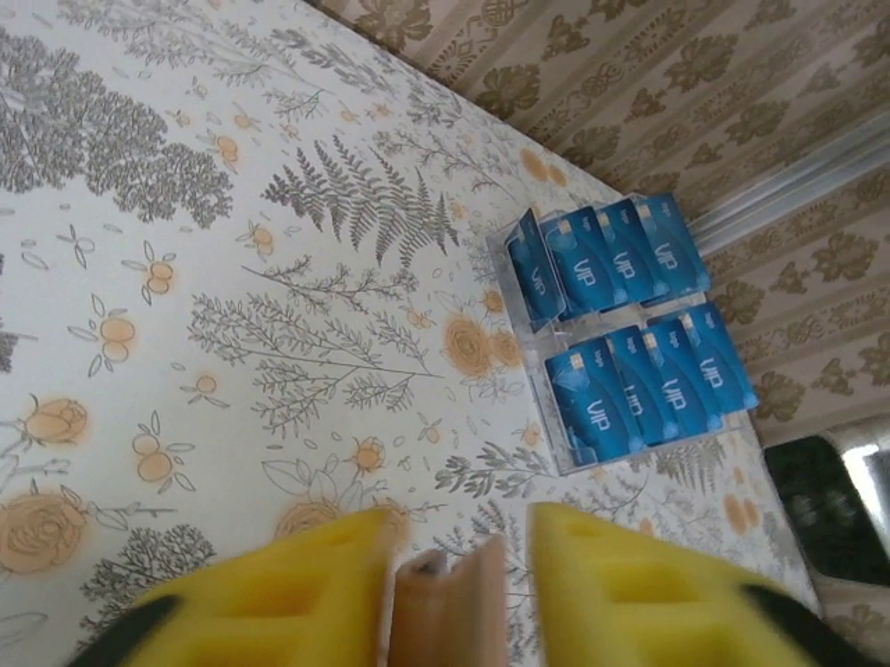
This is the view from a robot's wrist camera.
Give the lateral move that would center the gripper on the credit cards located at x=626, y=334. [m] Number only. Count right as positive.
Answer: +0.129
How far forward until the jaws are level with the credit cards located at x=626, y=334? [m] Number only.
Answer: 0.295
